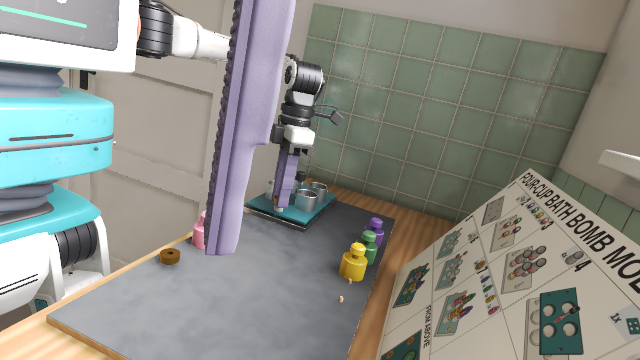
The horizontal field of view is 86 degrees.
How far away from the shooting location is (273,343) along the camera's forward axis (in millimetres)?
426

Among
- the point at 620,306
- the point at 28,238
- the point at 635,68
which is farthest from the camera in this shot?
the point at 635,68

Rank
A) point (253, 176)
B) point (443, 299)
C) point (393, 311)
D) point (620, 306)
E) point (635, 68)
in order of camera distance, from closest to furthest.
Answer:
point (620, 306), point (443, 299), point (393, 311), point (635, 68), point (253, 176)

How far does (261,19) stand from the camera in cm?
10.4

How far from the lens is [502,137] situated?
974 millimetres

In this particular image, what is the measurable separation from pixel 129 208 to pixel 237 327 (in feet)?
4.258

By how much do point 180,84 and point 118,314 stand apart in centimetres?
104.3

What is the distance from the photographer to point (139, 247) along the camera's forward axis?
5.054 feet

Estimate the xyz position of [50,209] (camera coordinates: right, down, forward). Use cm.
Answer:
(-48.9, 5.4, 62.7)

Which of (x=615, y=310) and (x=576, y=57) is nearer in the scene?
(x=615, y=310)

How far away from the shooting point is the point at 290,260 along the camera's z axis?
61.9 centimetres

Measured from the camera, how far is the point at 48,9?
439 millimetres

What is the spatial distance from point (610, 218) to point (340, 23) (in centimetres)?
83.3

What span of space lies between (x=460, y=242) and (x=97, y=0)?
2.114 ft

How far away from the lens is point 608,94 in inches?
31.19

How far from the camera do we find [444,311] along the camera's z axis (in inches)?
16.05

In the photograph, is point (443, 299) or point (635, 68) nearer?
point (443, 299)

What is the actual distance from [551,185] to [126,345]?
55.1cm

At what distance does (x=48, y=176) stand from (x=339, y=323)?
0.479 meters

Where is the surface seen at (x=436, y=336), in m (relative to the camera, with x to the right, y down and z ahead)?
(0.127, 0.171, 0.377)

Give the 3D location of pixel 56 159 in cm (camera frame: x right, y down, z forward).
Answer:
(-39.3, -3.1, 51.5)

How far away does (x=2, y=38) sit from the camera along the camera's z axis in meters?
0.408

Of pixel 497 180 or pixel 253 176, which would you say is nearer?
pixel 497 180
